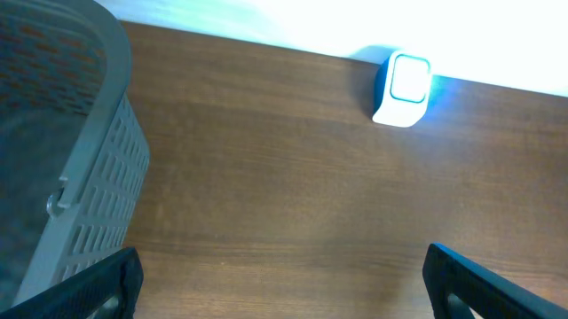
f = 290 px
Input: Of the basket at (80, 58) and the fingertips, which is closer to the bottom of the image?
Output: The fingertips are nearer the bottom of the image than the basket at (80, 58).
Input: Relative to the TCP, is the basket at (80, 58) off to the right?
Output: No
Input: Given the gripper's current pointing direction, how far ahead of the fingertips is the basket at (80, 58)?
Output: Looks like 10.5 inches.
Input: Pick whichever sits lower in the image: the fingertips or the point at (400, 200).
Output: In the image, the fingertips appear lower than the point at (400, 200).
